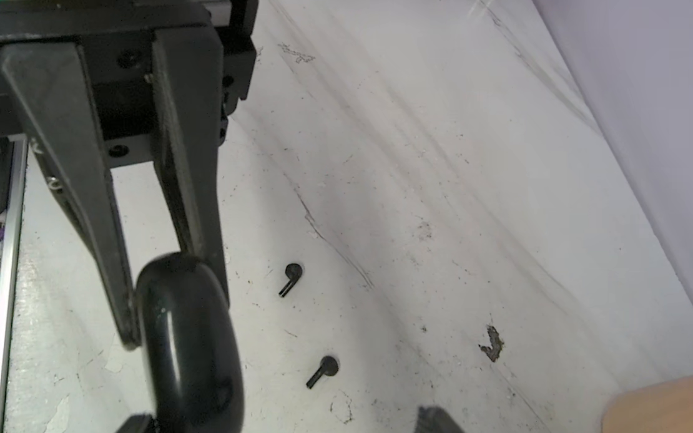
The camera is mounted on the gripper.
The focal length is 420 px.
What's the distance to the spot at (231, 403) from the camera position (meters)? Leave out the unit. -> 0.091
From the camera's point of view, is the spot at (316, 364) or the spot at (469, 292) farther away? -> spot at (469, 292)
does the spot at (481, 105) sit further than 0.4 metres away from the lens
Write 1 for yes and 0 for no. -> 1
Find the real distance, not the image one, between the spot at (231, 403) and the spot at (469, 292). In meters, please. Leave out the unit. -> 0.406
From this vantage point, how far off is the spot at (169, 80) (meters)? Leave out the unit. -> 0.116
